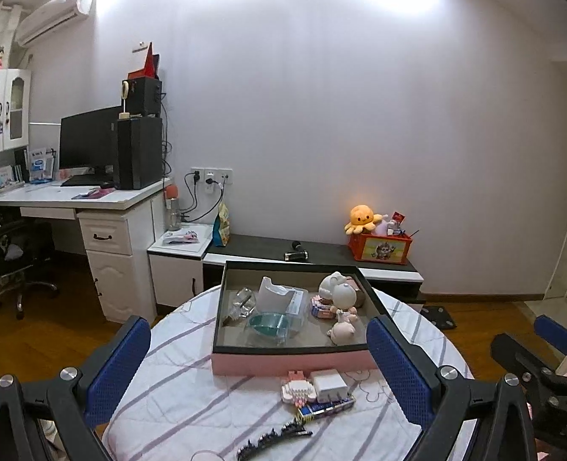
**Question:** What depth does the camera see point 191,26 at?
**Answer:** 113.2 centimetres

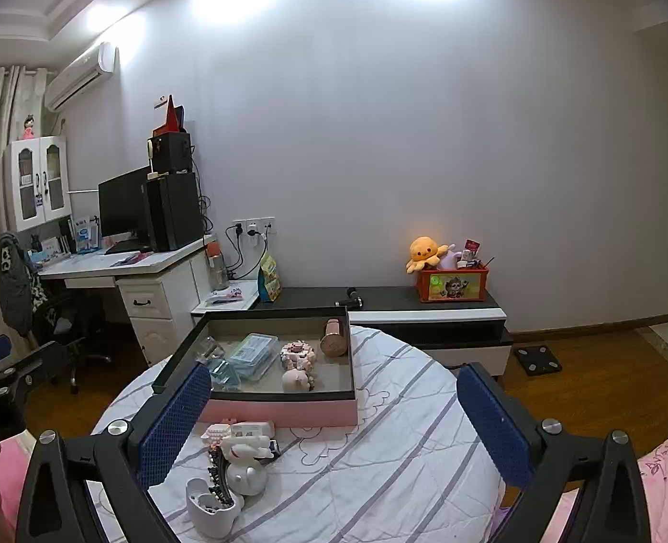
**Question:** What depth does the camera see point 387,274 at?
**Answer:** 153.6 centimetres

